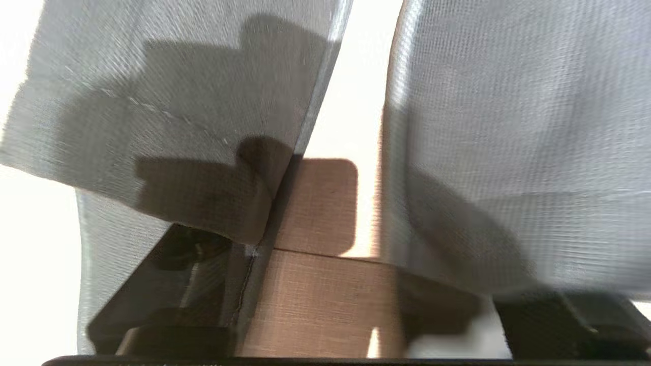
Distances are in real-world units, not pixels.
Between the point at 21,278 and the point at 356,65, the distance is 18.4 centimetres.
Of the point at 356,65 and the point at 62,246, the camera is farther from the point at 62,246.
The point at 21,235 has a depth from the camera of 15.2 centimetres.
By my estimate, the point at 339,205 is 14.5 centimetres from the camera.
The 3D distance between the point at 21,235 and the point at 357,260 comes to 15.7 centimetres.
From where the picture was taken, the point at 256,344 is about 15.7 centimetres away.
